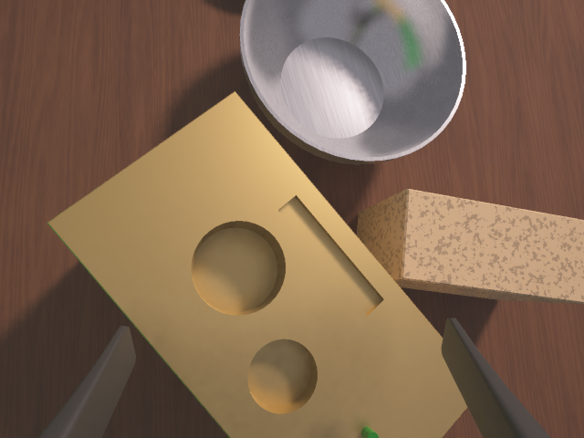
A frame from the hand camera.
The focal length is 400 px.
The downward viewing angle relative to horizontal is 75 degrees.
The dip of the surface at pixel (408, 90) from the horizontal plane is 47 degrees.
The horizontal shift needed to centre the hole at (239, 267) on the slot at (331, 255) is 4.1 cm.
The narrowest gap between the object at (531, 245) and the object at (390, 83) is 1.9 cm.
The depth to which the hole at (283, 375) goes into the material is 1.2 cm.
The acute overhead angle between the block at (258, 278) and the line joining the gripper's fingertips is 50 degrees.
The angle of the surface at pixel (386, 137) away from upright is 42 degrees.
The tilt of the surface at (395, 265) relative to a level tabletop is 90 degrees.
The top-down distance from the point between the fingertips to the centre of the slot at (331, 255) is 4.0 cm.
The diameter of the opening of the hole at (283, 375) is 2.9 cm.
